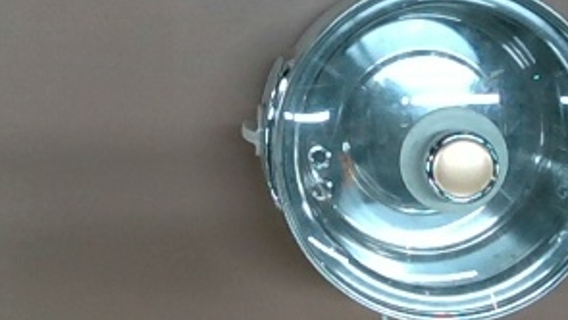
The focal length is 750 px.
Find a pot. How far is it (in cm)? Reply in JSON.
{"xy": [443, 162], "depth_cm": 46.6}
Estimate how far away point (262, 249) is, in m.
0.645
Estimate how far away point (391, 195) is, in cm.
59.1
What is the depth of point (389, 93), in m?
0.613
